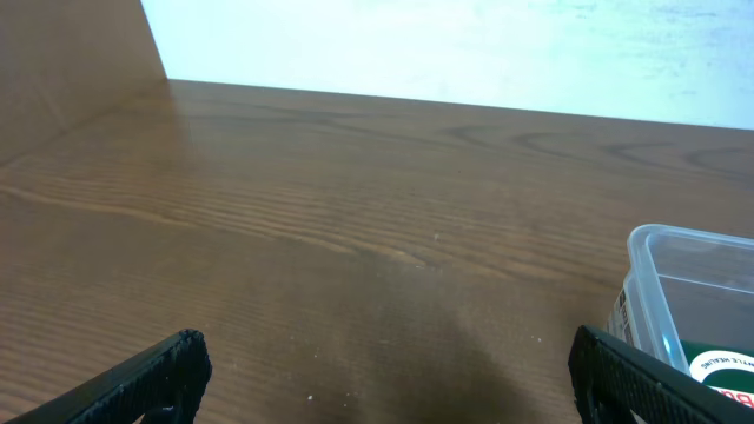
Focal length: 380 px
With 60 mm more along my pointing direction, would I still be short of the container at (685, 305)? yes
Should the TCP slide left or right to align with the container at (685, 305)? right
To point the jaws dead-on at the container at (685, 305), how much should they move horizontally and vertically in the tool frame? right 193 mm; down 85 mm
